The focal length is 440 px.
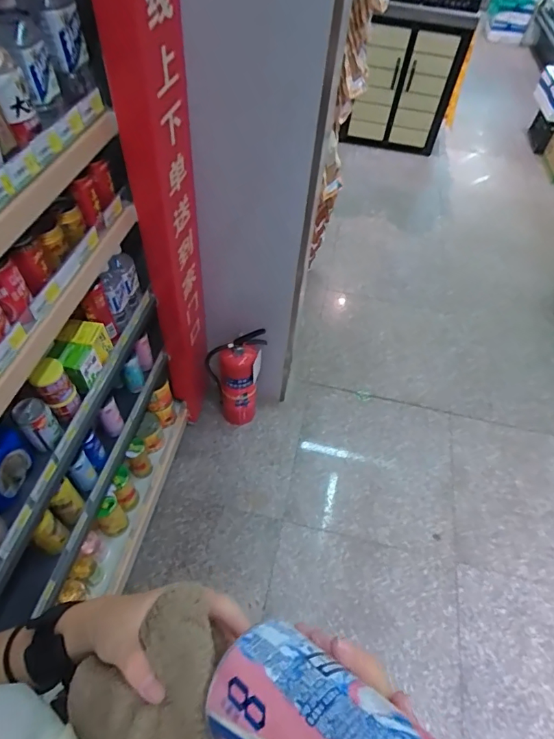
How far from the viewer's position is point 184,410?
164.8 cm

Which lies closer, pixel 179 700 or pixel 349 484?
pixel 179 700

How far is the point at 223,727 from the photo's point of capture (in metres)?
0.215

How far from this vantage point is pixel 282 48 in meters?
1.116

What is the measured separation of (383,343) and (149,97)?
1.492m

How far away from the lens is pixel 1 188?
2.062 feet

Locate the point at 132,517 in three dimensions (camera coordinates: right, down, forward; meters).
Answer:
(-0.454, 0.465, 1.388)

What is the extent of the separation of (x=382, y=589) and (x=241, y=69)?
1575mm

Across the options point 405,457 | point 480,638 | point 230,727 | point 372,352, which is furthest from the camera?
point 372,352

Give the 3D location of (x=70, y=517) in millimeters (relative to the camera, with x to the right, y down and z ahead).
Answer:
(-490, 350, 1046)

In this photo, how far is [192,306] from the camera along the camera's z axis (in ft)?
4.435

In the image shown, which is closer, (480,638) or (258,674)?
(258,674)

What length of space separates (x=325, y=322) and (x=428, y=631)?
1323 millimetres

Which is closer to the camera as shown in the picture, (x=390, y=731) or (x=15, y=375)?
(x=390, y=731)

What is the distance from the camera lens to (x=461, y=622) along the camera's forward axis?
54.81 inches

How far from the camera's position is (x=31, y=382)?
844 mm

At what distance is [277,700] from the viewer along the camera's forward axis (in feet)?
0.673

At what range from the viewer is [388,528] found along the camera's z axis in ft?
5.083

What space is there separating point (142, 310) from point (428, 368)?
1369mm

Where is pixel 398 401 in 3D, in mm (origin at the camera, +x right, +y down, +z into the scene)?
(524, 137, 1903)

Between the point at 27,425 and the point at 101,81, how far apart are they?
0.667 metres

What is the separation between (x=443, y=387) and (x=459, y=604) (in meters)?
0.888

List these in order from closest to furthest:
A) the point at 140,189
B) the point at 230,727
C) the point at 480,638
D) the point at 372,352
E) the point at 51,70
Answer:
the point at 230,727, the point at 51,70, the point at 140,189, the point at 480,638, the point at 372,352
